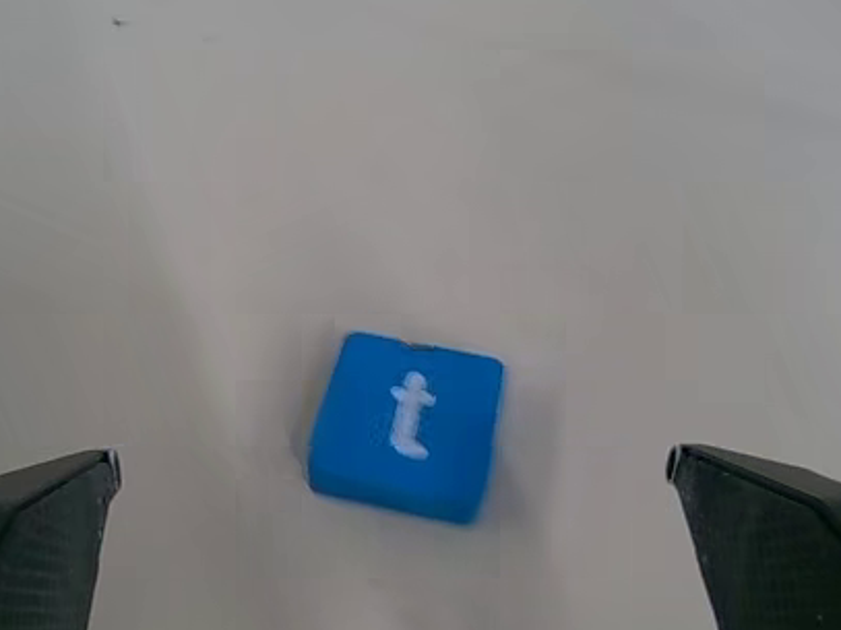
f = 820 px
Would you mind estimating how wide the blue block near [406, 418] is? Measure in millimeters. Around 32 millimeters across.
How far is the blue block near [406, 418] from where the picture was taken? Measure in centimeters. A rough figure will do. Roughly 15 centimeters from the viewpoint.
